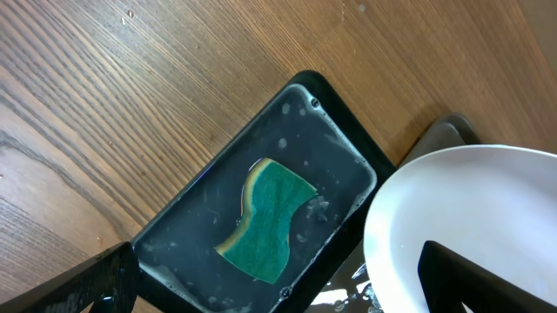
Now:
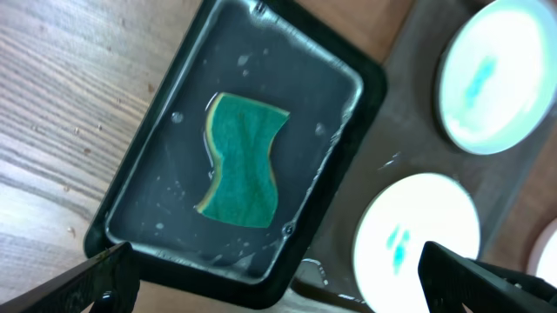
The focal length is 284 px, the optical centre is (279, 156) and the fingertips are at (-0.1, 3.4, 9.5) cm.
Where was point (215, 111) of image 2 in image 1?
[261, 172]
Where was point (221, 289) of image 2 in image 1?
out of view
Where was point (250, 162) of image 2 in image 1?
[275, 221]
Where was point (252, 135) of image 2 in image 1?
[284, 199]
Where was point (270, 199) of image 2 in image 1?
[282, 258]
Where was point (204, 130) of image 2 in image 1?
[244, 185]
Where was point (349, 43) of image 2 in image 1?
[377, 148]
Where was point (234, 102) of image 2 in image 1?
[279, 169]
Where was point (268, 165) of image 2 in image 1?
[288, 228]
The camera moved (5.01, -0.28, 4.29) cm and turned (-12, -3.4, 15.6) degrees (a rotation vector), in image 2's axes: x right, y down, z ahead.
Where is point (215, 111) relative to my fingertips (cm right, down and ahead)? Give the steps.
In image 1: (261, 172)
Lens distortion: small
Without the rotation = (261, 172) rotated by (12, 3.4, -15.6) degrees = (275, 115)
Parallax in x = 275 − 215 = 60 px
Pixels from centre = 275 − 279 = -4 px
Depth = (focal length × move right − pixels from centre × move ahead) / parallax = (284 × 5.01 − (-4) × 4.29) / 60 = (1422.84 − (-17.16)) / 60 = 1440 / 60 = 24.0 cm
Right of the camera = (x − centre x) × depth / focal length = (215 − 279) × 24.0 / 284 = -5.4 cm
Down from the camera = (y − centre y) × depth / focal length = (111 − 156) × 24.0 / 284 = -3.8 cm
Offset = (right, down, depth) − fingertips = (-5.4, -3.8, 24.0) − (-0.1, 3.4, 9.5) = (-5.3, -7.2, 14.5) cm
Would closing now pinch that exact spot? no
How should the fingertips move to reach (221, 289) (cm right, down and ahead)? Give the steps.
In image 1: out of view, so can't triangulate
Depth ≈ 29.1 cm
Right of the camera ≈ -6.0 cm
Down from the camera ≈ 13.8 cm
Offset = (right, down, depth) − fingertips = (-6.0, 13.8, 29.1) − (-0.1, 3.4, 9.5) = (-5.9, 10.4, 19.6) cm
Would closing now pinch that exact spot? no
